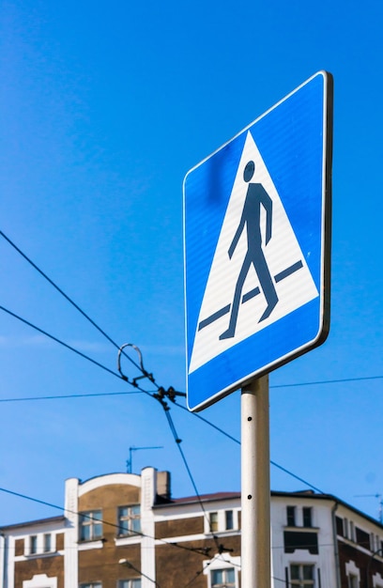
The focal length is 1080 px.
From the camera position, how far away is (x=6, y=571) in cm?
5569

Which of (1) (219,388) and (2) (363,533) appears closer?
(1) (219,388)

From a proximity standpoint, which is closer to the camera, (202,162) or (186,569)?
(202,162)

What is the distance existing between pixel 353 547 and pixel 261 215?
5292cm

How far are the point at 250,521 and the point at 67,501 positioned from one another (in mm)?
54302

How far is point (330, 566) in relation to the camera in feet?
170

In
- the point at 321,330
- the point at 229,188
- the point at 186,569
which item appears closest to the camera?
the point at 321,330

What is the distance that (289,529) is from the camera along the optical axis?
2026 inches

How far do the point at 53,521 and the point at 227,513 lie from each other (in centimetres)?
1021

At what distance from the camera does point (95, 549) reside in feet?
177

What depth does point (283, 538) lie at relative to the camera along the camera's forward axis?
51156 mm

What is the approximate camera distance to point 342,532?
53.6 metres

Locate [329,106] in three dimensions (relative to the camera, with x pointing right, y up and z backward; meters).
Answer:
(0.43, 0.58, -3.35)

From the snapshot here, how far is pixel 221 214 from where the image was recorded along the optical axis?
12.1 feet

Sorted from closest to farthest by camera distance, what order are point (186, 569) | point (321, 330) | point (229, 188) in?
point (321, 330) < point (229, 188) < point (186, 569)

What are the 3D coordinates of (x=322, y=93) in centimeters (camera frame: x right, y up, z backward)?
(41, 63, -338)

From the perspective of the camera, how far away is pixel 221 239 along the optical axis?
144 inches

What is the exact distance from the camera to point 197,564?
50.9 m

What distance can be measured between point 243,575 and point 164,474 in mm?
52777

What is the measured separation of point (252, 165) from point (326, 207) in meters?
0.50

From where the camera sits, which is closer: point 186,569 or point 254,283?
point 254,283

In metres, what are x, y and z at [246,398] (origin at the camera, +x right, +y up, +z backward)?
(0.17, -0.33, -3.43)

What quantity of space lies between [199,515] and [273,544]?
12.4 ft
